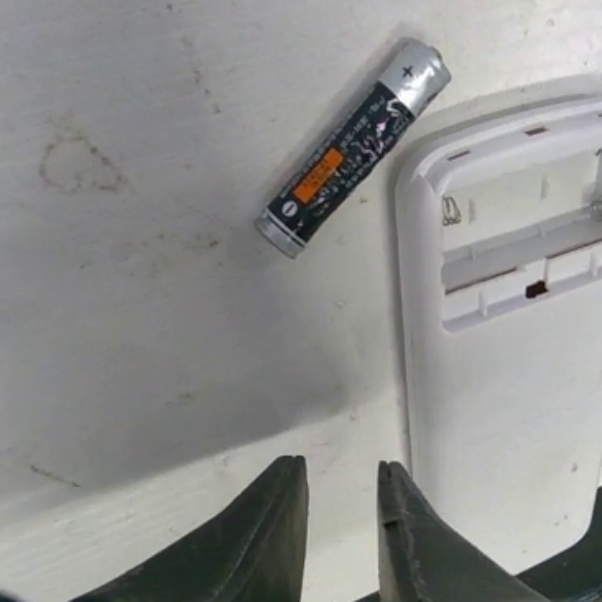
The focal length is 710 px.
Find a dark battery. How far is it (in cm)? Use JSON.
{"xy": [351, 147], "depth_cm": 12.1}
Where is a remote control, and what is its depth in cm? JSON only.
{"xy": [520, 316], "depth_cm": 14.9}
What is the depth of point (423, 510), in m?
0.110
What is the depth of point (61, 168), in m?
0.110
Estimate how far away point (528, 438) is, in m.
0.174
